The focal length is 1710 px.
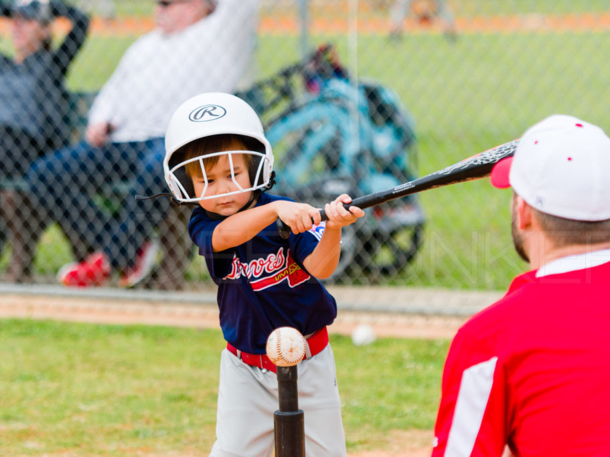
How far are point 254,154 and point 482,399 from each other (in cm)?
186

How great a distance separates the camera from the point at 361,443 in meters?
6.35

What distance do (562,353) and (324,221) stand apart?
5.97 ft

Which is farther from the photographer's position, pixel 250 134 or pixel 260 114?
pixel 260 114

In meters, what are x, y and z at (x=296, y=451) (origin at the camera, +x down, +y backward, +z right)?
(0.50, -3.84, -0.02)

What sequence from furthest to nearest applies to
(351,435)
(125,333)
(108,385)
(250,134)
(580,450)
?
(125,333) → (108,385) → (351,435) → (250,134) → (580,450)

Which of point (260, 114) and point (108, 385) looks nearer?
point (108, 385)

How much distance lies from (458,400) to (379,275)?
7.97 metres

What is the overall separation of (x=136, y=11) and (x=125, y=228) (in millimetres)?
10742

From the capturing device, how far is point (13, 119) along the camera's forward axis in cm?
1110

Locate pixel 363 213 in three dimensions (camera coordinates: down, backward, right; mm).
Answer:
(-38, -4175, 143)

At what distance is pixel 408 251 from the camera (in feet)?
37.0

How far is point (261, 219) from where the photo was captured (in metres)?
4.45

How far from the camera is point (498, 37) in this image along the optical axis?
2122cm

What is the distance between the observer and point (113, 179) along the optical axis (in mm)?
10641

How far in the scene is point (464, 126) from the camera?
21.1 m

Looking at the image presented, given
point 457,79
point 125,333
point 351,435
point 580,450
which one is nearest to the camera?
point 580,450

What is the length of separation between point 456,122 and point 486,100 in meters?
2.14

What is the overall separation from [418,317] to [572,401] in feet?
21.6

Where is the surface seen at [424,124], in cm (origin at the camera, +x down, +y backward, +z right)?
(-135, -2197, 154)

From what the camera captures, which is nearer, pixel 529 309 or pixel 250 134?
pixel 529 309

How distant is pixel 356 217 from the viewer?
166 inches

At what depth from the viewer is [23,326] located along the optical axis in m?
9.54
